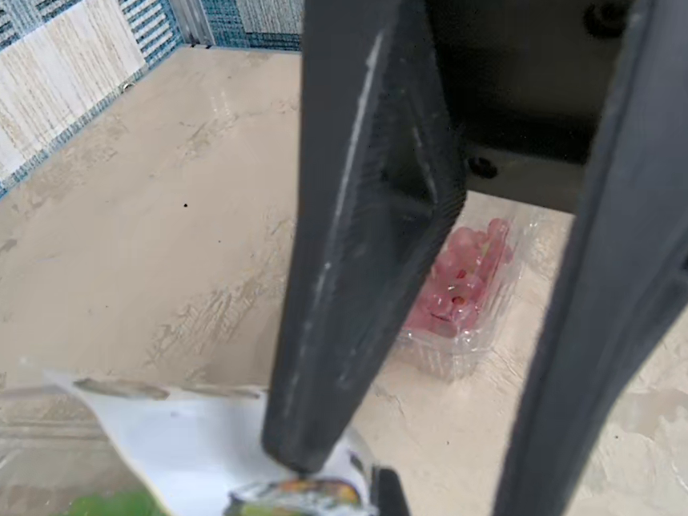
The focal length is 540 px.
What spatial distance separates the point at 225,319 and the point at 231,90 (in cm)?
34.2

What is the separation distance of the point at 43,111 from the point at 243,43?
305 mm

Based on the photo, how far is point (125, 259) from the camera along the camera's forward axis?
0.497 m

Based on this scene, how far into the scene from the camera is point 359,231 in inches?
3.44

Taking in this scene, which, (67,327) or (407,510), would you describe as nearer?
(407,510)

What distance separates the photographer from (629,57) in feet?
0.234

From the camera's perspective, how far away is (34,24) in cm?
62.6

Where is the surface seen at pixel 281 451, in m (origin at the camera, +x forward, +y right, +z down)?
(0.083, -0.009, 0.026)

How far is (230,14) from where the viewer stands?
0.800 m

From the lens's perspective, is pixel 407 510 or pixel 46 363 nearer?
pixel 407 510

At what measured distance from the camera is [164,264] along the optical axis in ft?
1.587

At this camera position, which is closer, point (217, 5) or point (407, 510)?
point (407, 510)

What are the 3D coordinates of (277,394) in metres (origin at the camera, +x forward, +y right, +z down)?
(0.081, -0.009, 0.018)

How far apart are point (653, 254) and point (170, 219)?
501 mm

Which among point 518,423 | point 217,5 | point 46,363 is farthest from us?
point 217,5

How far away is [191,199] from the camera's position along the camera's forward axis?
0.537 m

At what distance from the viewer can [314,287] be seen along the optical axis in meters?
0.082

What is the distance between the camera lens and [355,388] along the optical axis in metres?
0.094

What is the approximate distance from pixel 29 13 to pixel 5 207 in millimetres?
215

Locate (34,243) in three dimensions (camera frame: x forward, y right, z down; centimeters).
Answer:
(53.3, -29.2, -1.6)

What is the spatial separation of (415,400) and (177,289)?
219mm

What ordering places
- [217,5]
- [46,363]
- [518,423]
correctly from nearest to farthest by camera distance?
[518,423] → [46,363] → [217,5]
